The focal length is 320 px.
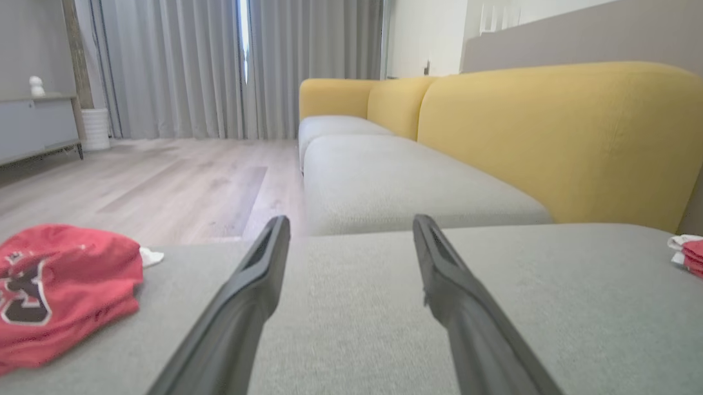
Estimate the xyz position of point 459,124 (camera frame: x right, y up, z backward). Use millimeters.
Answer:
(434, 296, -1265)

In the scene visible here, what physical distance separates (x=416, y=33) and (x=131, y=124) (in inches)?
120.27

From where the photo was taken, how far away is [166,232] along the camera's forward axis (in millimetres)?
1286

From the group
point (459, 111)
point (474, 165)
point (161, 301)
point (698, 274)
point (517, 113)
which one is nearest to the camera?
point (161, 301)

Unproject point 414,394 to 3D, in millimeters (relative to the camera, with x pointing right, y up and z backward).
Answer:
(44, -139, -217)

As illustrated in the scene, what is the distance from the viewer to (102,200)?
1.594 metres

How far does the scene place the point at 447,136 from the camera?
1.362m

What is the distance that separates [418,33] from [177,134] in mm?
2709

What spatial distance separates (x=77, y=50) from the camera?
8.162 feet

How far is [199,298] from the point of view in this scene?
31.1 centimetres

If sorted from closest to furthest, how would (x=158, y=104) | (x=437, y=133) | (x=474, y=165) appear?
(x=474, y=165), (x=437, y=133), (x=158, y=104)

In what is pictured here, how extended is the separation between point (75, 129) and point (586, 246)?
3.136m

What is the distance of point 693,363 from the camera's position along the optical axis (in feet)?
0.806

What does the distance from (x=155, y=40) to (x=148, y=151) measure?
1.251 meters

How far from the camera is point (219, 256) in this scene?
401mm

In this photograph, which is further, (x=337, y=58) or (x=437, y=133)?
(x=337, y=58)

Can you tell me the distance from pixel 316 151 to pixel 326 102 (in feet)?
5.397

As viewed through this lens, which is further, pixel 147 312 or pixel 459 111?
pixel 459 111

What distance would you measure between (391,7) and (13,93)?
324.0 cm

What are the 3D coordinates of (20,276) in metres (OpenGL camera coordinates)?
(-0.267, -0.064, -0.239)

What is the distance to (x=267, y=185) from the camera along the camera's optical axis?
1.933m

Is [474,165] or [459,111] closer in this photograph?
[474,165]

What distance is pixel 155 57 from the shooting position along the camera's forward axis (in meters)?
3.188
